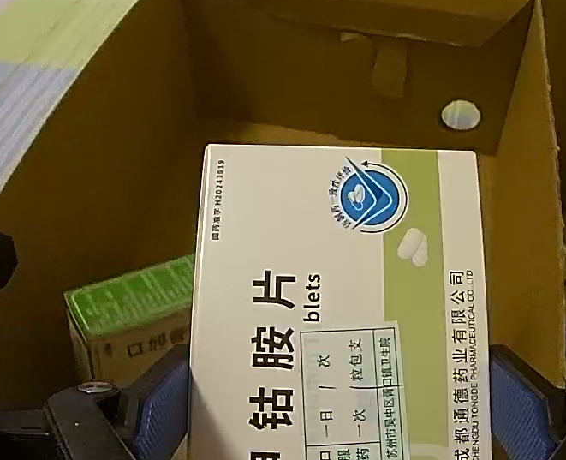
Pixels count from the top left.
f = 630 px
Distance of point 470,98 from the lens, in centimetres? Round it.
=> Roughly 38 centimetres.
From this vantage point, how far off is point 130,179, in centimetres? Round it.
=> Roughly 35 centimetres.
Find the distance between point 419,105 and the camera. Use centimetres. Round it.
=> Roughly 39 centimetres.
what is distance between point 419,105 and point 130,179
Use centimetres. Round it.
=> Roughly 18 centimetres.
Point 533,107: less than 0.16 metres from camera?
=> No.
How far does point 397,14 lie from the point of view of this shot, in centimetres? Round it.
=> Roughly 34 centimetres.
